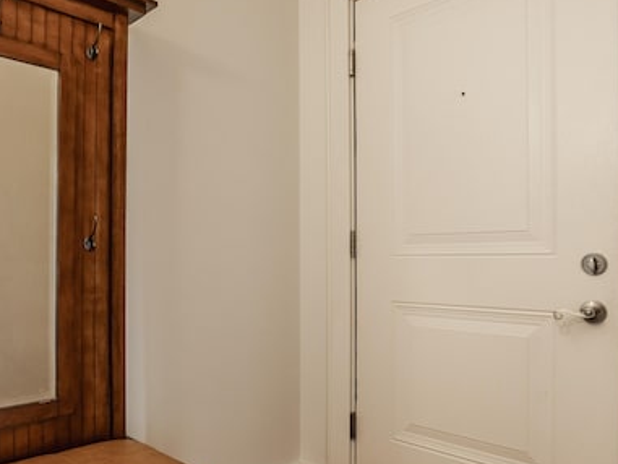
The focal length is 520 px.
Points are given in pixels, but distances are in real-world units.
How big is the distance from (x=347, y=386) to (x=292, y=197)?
0.81 m

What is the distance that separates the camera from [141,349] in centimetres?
165

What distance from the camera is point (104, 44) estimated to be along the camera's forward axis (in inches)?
57.6

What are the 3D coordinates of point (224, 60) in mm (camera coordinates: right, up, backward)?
(-317, 632, -1960)

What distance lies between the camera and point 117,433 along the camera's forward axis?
4.67 feet

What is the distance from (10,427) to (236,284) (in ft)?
2.99

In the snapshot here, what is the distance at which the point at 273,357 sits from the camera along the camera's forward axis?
2.11 meters

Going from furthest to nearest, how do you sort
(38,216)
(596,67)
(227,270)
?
(227,270)
(596,67)
(38,216)

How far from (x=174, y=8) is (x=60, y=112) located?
0.64m

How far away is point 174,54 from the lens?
1789 mm

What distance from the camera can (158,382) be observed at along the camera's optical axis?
66.4 inches

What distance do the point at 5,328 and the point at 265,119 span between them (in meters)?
1.24

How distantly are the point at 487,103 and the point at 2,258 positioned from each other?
151 cm

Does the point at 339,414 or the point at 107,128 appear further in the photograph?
the point at 339,414

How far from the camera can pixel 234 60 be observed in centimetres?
200

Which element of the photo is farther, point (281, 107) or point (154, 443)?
point (281, 107)

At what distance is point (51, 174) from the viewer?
4.44ft

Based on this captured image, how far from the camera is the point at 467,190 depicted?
179cm

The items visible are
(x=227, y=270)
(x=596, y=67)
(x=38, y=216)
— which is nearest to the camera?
(x=38, y=216)

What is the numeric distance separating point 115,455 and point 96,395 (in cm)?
22

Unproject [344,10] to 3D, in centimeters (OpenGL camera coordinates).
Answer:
(14, 87, -214)

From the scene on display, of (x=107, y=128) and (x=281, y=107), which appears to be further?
(x=281, y=107)

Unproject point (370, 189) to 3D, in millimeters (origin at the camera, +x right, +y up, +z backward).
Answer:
(231, 162, -2040)
